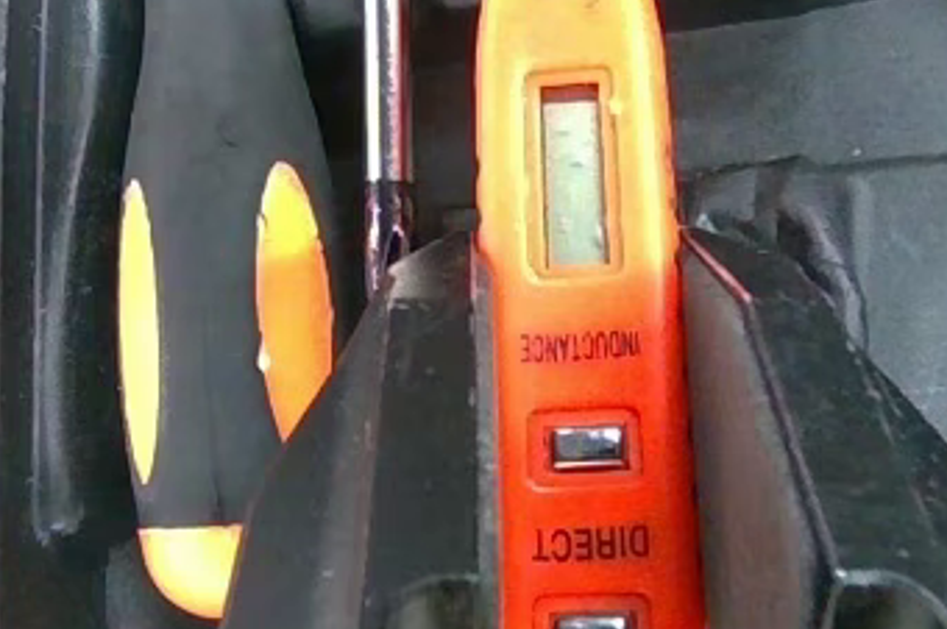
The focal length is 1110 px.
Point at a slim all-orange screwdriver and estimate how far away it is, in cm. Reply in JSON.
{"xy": [575, 235], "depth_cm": 8.9}
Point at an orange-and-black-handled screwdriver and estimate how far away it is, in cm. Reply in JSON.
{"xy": [201, 265], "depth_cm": 10.0}
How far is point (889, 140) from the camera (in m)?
0.104
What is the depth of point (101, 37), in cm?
11.1
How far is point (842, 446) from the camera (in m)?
0.066
